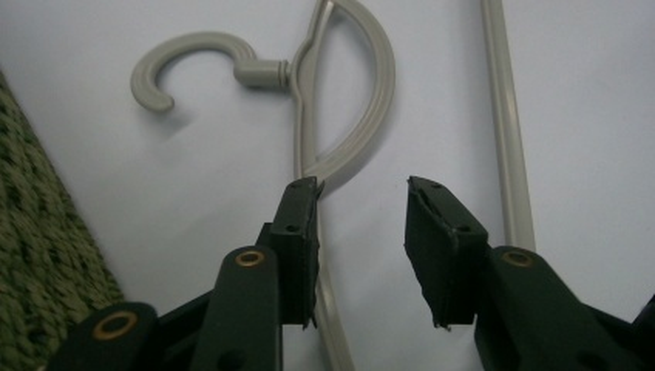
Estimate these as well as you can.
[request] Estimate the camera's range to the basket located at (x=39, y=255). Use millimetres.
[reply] 110 mm.
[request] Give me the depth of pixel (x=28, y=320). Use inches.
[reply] 3.6 in.
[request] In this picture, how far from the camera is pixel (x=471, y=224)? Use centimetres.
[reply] 7.3 cm.
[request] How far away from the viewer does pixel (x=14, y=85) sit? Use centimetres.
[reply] 18.4 cm.
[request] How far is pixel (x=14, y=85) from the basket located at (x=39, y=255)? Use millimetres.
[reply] 132 mm.
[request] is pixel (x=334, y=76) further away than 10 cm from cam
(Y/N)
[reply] Y.
